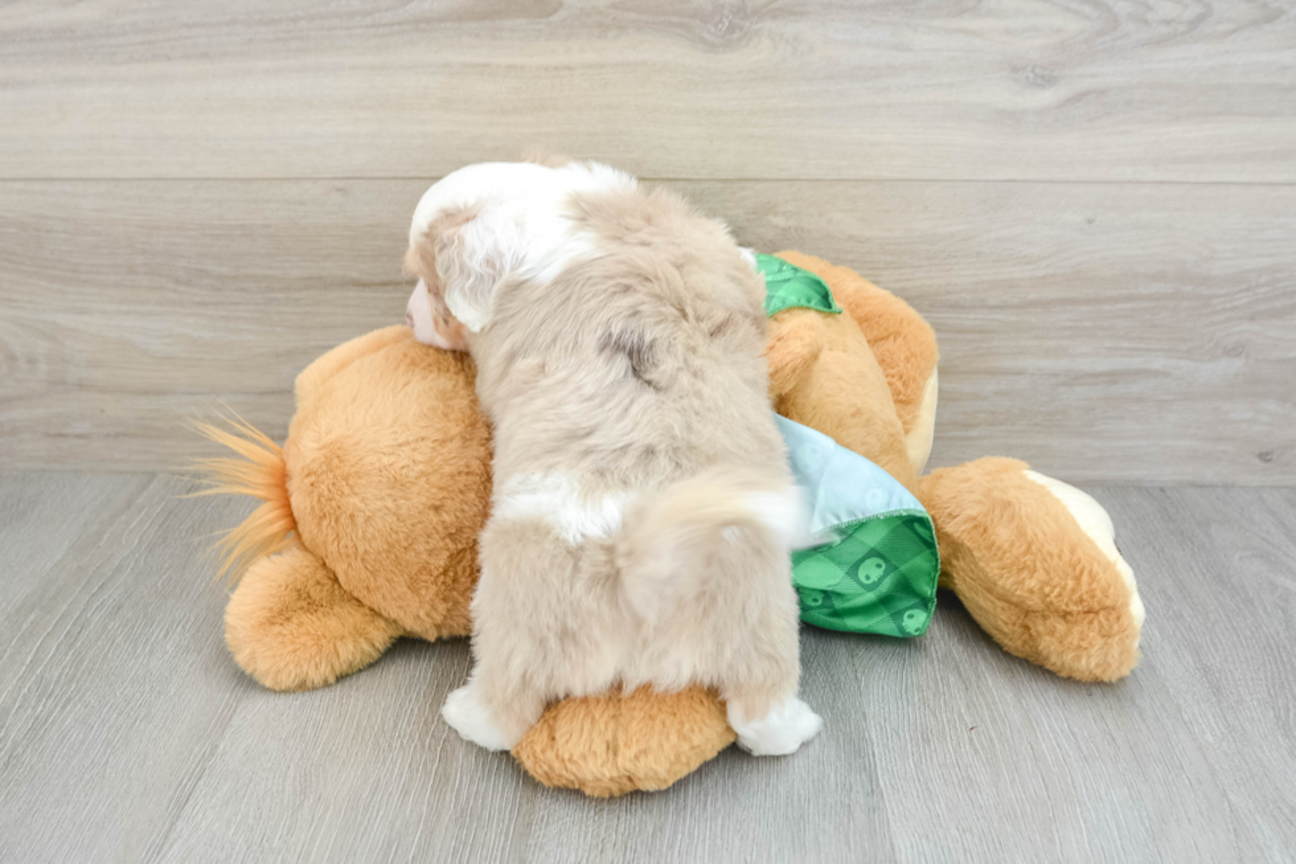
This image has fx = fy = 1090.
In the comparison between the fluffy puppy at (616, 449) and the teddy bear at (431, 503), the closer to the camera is the fluffy puppy.
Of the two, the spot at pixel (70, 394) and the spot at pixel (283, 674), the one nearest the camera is the spot at pixel (283, 674).
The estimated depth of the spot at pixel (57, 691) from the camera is 53.8 cm.
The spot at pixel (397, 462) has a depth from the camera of 51.1 cm.
